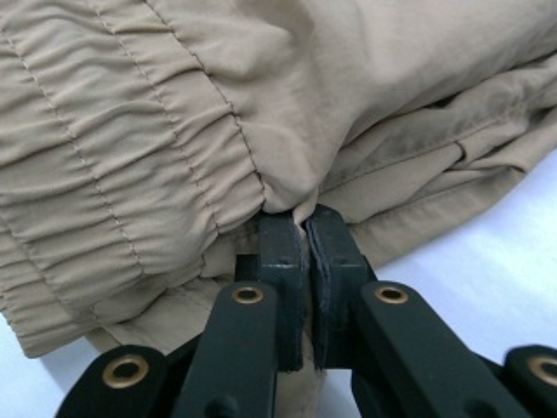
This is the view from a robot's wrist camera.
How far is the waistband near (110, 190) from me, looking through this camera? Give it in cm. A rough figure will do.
about 8 cm
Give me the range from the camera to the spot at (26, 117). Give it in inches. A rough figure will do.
about 3 in
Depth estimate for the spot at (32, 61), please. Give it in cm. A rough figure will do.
about 7 cm
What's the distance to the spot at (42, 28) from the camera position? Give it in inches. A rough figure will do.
about 3 in
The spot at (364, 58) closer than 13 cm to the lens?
yes
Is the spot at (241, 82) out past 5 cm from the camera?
yes
